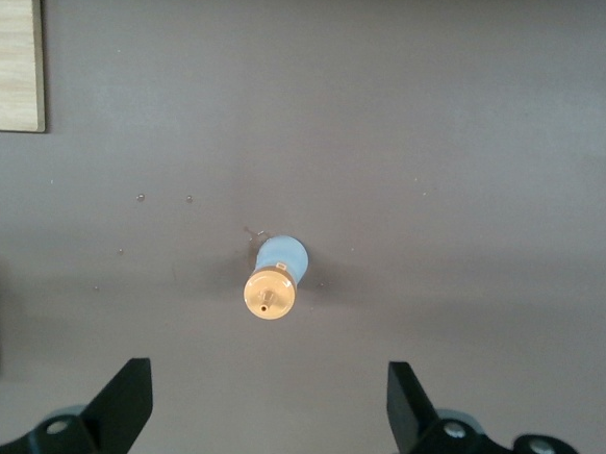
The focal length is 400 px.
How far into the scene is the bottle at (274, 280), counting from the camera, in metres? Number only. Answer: 0.41
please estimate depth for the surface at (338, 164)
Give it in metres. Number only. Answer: 0.55
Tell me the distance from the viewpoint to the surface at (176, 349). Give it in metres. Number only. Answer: 0.60
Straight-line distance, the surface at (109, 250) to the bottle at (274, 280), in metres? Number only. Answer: 0.30
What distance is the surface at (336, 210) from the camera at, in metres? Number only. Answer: 0.56
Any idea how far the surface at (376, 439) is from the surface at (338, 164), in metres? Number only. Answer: 0.42
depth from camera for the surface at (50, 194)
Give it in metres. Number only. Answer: 0.57
